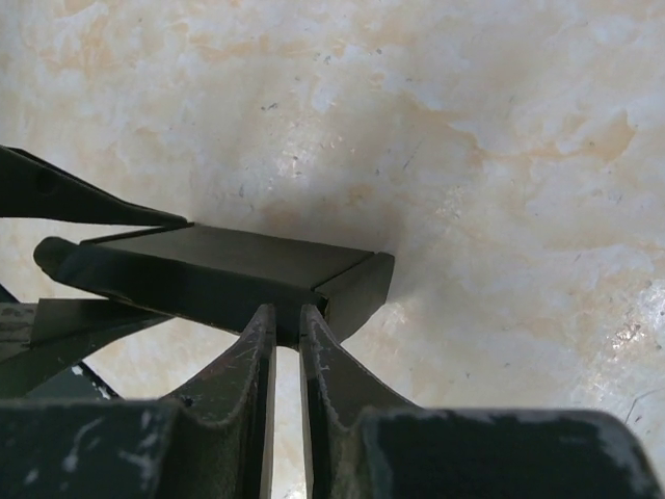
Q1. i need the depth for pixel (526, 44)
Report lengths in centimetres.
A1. 20.4 cm.

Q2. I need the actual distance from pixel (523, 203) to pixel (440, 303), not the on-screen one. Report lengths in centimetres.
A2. 6.0 cm.

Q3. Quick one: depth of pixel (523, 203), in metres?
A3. 0.208 m.

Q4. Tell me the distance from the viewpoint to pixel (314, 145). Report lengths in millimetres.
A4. 246 mm.

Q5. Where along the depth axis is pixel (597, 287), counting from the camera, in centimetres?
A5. 19.9 cm.

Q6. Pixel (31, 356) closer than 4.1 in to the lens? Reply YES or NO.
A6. NO.

